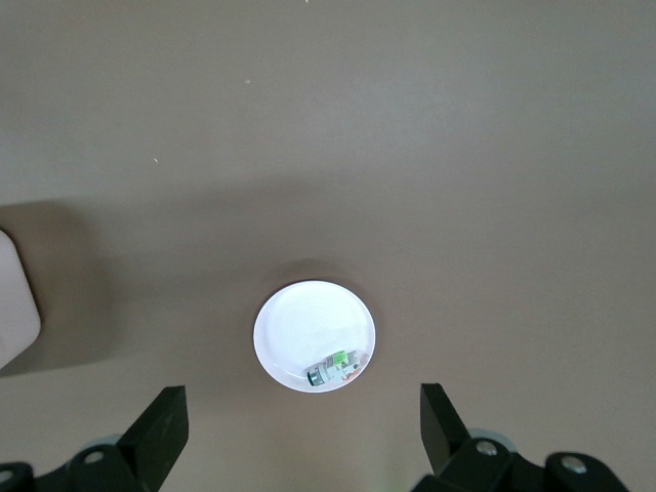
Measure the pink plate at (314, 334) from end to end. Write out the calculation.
Actual size ≈ 18.6 cm
Edges: (253, 336), (375, 336)
Size in pixels = 375 - 253 = 122 px
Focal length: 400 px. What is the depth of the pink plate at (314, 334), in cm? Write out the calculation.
Distance from the camera = focal length * actual size / size in pixels = 400 * 18.6 / 122 = 61.0 cm
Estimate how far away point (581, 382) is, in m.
0.648
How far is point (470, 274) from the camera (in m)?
0.602
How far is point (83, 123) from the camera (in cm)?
54.0
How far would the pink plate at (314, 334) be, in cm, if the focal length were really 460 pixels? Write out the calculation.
Distance from the camera = focal length * actual size / size in pixels = 460 * 18.6 / 122 = 70.1 cm
